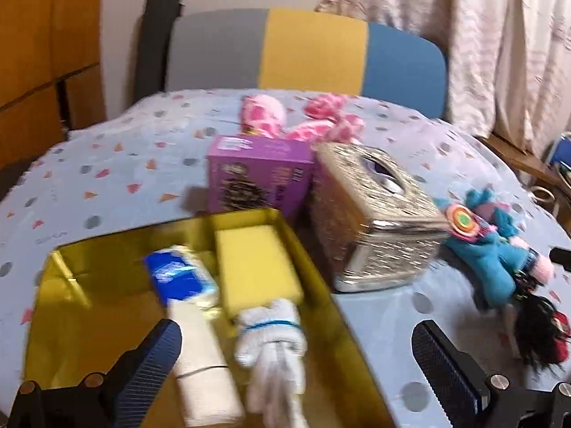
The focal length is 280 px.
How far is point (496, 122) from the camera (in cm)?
100.2
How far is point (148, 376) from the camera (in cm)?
7.5
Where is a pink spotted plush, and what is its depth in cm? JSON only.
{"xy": [264, 117], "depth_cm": 37.4}
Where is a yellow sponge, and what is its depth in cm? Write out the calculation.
Pixel: (255, 268)
Opposite edges: (219, 275), (289, 258)
Apparent span = sqrt((289 - 219)**2 + (275 - 258)**2) = 72 px
Actual span ~ 7.1 cm
Depth = focal length * actual span / apparent span = 280 * 7.1 / 72 = 27.6 cm
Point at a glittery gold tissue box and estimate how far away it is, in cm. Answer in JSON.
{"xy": [373, 223], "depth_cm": 23.4}
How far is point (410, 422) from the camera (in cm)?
19.2
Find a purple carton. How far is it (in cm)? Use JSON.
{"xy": [260, 177], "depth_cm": 30.3}
